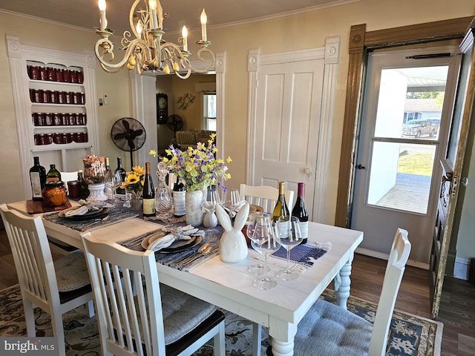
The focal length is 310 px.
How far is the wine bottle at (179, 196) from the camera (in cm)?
194.3
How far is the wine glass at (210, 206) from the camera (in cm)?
183.8
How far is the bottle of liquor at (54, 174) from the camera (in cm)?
231.8
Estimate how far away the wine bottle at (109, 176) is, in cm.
241.8
